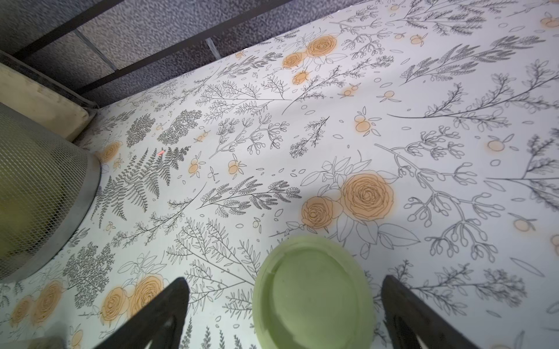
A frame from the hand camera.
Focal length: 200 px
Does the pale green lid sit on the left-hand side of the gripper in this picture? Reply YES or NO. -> NO
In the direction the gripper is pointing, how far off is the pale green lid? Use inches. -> 1 inch
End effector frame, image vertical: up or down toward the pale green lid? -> down
